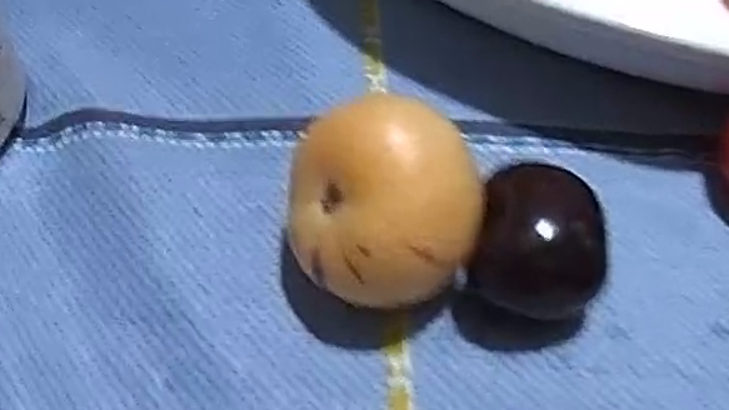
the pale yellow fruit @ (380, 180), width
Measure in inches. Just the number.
1.5

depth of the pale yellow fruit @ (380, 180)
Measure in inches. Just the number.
5.5

